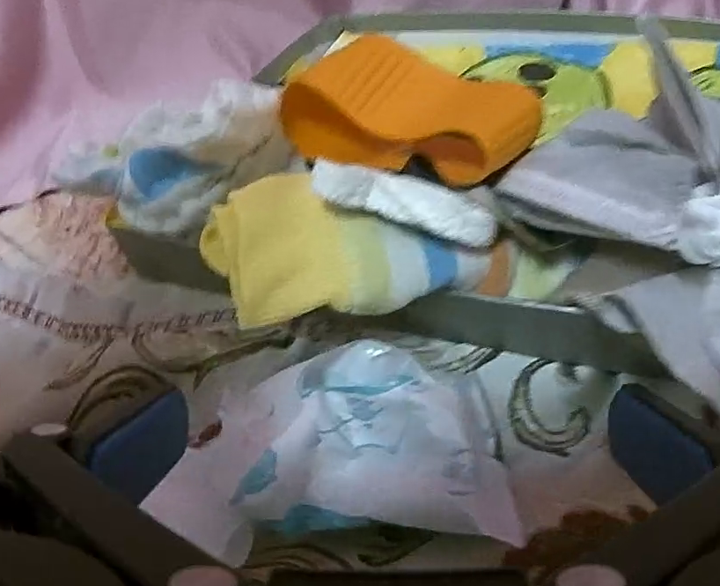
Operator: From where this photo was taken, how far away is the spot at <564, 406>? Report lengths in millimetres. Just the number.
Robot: 221
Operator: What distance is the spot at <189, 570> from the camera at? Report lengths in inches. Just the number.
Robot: 2.4
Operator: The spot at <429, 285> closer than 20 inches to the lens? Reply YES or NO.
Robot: YES
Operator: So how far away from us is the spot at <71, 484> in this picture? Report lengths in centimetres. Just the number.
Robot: 7.6
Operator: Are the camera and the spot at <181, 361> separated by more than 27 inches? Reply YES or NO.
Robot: NO
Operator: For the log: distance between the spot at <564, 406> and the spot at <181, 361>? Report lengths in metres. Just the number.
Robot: 0.166
